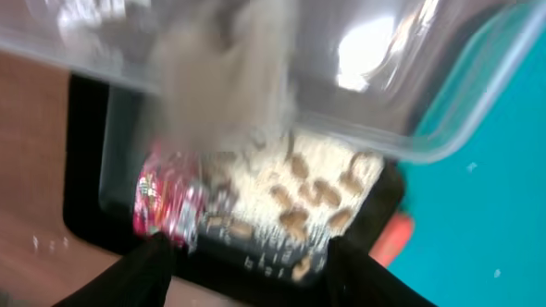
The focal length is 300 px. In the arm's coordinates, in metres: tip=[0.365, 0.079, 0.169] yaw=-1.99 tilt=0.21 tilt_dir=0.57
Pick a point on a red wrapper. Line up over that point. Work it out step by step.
Red wrapper: pixel (170, 197)
Spot straight below the gripper: (285, 115)
Error right in the image ~ -0.105 m
Error up in the image ~ -0.085 m
Image right, in the arm's axes = (cos(yaw), sin(yaw)) = (cos(-1.99), sin(-1.99)) = (-0.407, -0.913)
Image up, in the arm's axes = (-sin(yaw), cos(yaw)) = (0.913, -0.407)
Move = error right * image right + error up * image up = -0.105 * (-0.407, -0.913) + (-0.085) * (0.913, -0.407) = (-0.035, 0.130) m
Target = tip + move = (0.365, 0.079) + (-0.035, 0.130) = (0.330, 0.209) m
Distance to move = sqrt((-0.035)**2 + 0.130**2) = 0.135 m
Lined up before the move (within 0.02 m)? 0.135 >= 0.02, so no
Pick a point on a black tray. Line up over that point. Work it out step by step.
Black tray: pixel (106, 149)
Spot straight below the gripper: (285, 115)
Error right in the image ~ -0.175 m
Error up in the image ~ -0.046 m
Image right, in the arm's axes = (cos(yaw), sin(yaw)) = (cos(-1.99), sin(-1.99)) = (-0.407, -0.913)
Image up, in the arm's axes = (-sin(yaw), cos(yaw)) = (0.913, -0.407)
Move = error right * image right + error up * image up = -0.175 * (-0.407, -0.913) + (-0.046) * (0.913, -0.407) = (0.029, 0.178) m
Target = tip + move = (0.365, 0.079) + (0.029, 0.178) = (0.394, 0.257) m
Distance to move = sqrt(0.029**2 + 0.178**2) = 0.180 m
Lined up before the move (within 0.02 m)? 0.180 >= 0.02, so no
